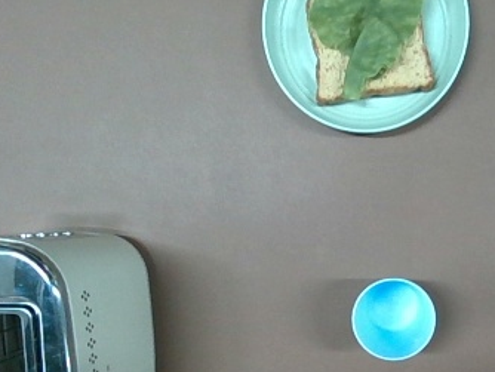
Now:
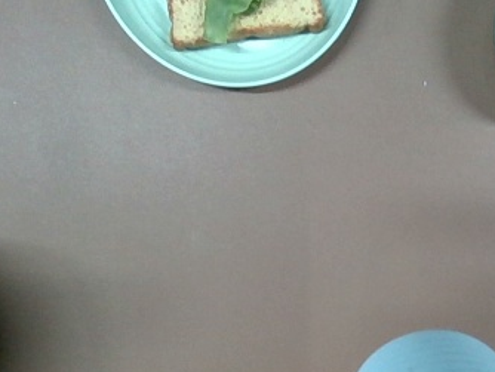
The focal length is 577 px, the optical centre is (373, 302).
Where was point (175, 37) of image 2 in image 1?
[320, 96]
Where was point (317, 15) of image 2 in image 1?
[428, 78]
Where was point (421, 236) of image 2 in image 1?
out of view
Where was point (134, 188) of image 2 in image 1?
[277, 211]
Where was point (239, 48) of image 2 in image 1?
[366, 103]
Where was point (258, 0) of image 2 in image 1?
[385, 68]
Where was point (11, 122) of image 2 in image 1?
[191, 159]
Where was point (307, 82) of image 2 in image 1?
[417, 129]
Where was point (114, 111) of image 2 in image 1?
[268, 151]
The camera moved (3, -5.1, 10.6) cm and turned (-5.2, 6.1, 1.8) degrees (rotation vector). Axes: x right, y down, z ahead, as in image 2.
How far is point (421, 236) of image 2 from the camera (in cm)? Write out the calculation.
Match in image 1: out of view, so can't triangulate
Estimated depth ≈ 49.6 cm
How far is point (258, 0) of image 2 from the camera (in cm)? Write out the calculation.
Match in image 1: (385, 68)
Lens distortion: small
Corrected for the turn = (385, 68) rotated by (5.2, -6.1, -1.8) degrees = (314, 4)
Shift in x = 314 - 258 = 56 px
Pixels from centre = 314 - 373 = -59 px
Depth = (focal length · move right - pixels from centre · move ahead) / shift = (577 · 3 - (-59) · 10.6) / 56 = (1731 - (-625.4)) / 56 = 2356.4 / 56 = 42.1 cm
